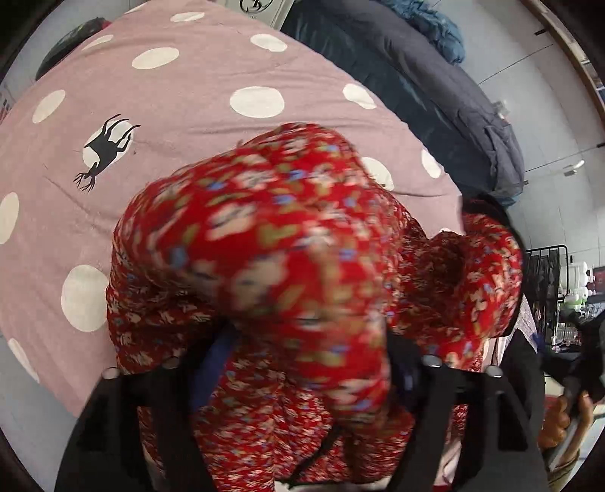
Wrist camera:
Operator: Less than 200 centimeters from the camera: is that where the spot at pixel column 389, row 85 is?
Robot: yes
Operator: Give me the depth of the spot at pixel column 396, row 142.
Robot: about 33.8 centimeters
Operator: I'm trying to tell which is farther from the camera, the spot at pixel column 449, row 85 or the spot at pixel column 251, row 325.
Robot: the spot at pixel column 449, row 85
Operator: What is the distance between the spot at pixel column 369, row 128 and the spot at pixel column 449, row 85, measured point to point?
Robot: about 58.6 centimeters
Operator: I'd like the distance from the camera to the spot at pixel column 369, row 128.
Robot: about 31.5 centimeters
